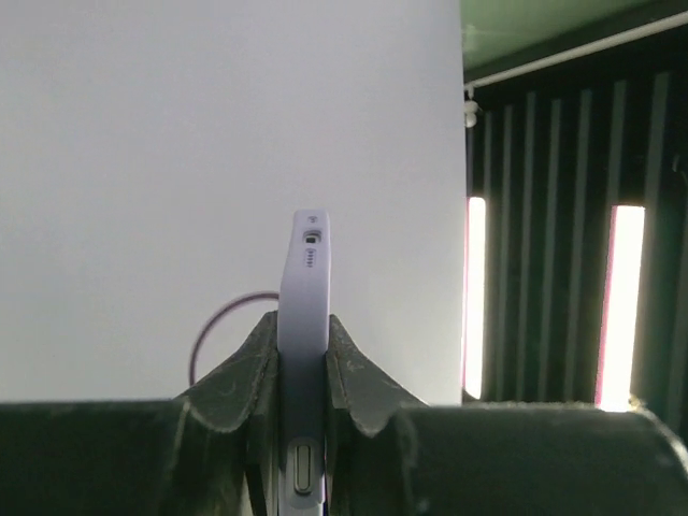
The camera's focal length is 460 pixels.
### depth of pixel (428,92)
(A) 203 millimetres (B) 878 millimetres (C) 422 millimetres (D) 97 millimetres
B

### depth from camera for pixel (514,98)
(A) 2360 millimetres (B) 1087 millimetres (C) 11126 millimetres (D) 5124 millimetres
A

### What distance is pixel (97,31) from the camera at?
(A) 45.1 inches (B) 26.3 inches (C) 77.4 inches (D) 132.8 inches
B

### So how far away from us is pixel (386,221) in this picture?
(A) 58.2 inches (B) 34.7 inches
B

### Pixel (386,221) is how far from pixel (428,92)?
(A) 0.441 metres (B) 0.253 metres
B

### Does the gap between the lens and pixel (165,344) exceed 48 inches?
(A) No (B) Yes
A

